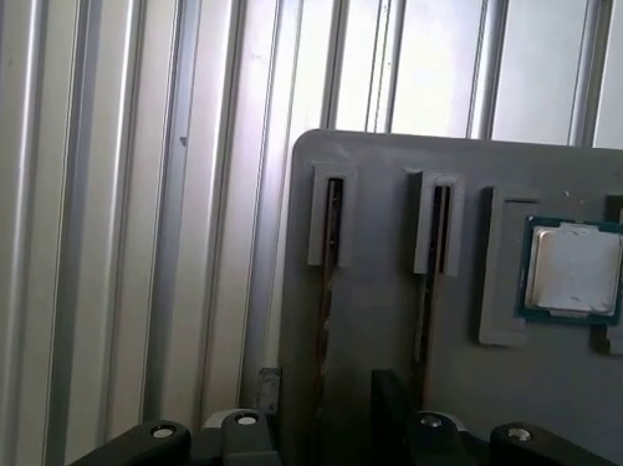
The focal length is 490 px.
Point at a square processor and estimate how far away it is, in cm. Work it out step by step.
Pixel: (572, 267)
Edges: (522, 266), (620, 275)
Size in the image = √((620 − 522)² + (275 − 266)²) = 98 px
Real size ≈ 3.5 cm
Depth = focal length × real size ÷ size in the image = 490 × 3.5 ÷ 98 = 17.5 cm
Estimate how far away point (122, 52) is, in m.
0.20
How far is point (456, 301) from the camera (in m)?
0.19
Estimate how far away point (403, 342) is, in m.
0.19
